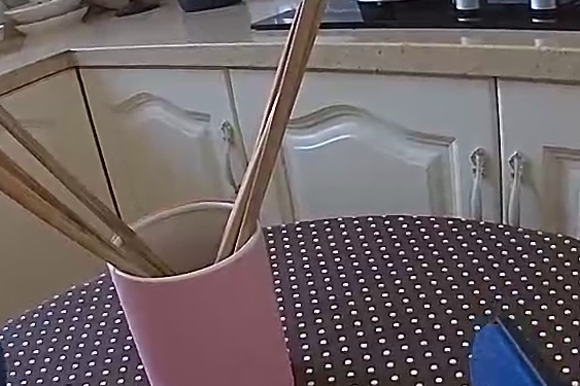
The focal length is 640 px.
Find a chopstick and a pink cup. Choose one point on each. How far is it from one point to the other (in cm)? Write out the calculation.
Chopstick: pixel (283, 94), depth ≈ 32.8 cm
Pink cup: pixel (209, 336), depth ≈ 29.9 cm
Offset across the image ≈ 12.5 cm
Depth offset = 32.8 - 29.9 = 2.9 cm
Total distance = √(offset across the image² + depth offset²) = √(12.5² + 2.9²) = 12.8 cm
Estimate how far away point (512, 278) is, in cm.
40.3
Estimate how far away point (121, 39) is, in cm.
115.5
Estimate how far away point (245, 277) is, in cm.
30.3
